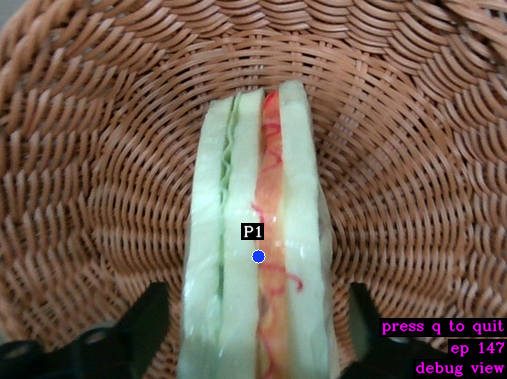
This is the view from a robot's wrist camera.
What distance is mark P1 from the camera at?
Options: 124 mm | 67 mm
124 mm
